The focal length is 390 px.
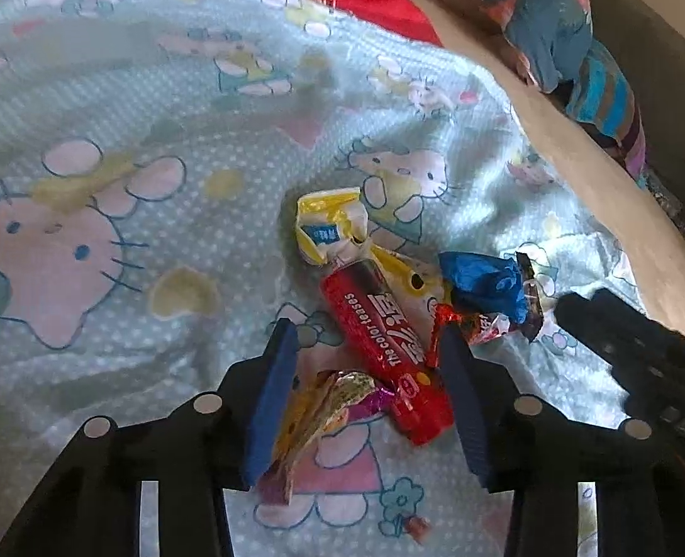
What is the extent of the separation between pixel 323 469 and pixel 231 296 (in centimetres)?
8.6

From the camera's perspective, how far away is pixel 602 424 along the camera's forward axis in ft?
0.818

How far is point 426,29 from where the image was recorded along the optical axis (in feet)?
1.733

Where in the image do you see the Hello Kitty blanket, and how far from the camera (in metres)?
(78, 123), 0.173 metres

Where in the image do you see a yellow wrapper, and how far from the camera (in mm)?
(325, 224), 208 mm

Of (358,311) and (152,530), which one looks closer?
(152,530)

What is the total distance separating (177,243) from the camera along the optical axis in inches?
6.62

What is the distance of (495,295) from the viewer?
0.220 meters

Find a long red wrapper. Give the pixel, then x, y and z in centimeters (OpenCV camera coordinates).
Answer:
(373, 325), at (1.4, 2.2, 17.8)

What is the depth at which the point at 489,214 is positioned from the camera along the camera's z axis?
0.313 m

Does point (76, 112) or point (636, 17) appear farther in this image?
point (636, 17)

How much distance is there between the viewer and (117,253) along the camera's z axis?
0.500 ft

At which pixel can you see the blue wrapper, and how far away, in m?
(483, 284), 0.218 m

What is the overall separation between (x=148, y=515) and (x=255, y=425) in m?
0.081

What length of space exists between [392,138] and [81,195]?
246 mm

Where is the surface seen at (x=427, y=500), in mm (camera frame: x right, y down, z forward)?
(37, 105, 157)

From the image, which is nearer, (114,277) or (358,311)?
(114,277)

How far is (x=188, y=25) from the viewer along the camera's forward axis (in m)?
0.263

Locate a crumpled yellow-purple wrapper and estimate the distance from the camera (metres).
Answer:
(328, 403), 0.154 metres

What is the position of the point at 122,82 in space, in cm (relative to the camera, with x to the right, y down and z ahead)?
(-14.8, -12.3, 20.0)

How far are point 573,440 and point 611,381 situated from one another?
311 millimetres

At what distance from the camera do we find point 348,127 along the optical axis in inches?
10.94
